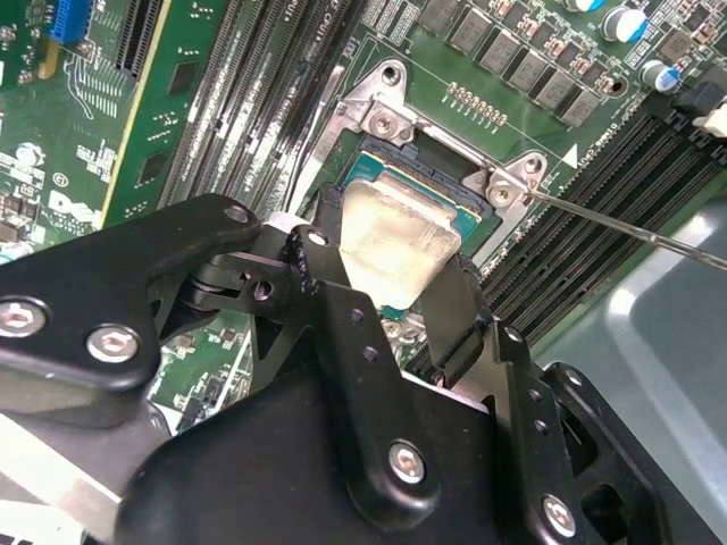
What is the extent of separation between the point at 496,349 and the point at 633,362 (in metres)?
0.082

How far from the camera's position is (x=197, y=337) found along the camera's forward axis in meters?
0.199

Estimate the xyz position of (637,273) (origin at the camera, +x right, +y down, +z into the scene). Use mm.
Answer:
(107, 1, 172)

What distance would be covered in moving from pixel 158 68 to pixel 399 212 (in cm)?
7.6

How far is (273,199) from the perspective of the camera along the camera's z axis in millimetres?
158

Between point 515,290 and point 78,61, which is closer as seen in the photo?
point 78,61

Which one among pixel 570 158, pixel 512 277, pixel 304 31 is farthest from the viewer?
pixel 512 277

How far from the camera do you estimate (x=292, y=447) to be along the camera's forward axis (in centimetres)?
6.3

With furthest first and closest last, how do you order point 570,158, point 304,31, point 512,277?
point 512,277
point 570,158
point 304,31

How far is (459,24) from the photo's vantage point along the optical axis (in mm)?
126

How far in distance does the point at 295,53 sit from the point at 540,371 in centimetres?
11.2

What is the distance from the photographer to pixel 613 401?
15.8 cm

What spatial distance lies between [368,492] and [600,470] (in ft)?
0.205

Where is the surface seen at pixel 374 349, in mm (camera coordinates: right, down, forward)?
(2, 14, 81)

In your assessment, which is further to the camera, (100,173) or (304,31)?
(100,173)

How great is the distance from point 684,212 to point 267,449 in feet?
0.547

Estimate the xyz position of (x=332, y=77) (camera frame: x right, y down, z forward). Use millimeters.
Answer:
(-9, -58, 135)

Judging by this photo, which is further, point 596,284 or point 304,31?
point 596,284

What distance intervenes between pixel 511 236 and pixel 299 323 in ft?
0.335

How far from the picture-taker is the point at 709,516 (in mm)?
120

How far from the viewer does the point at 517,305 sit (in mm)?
182

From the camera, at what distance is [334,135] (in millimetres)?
145

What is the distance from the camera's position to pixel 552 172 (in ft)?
0.497
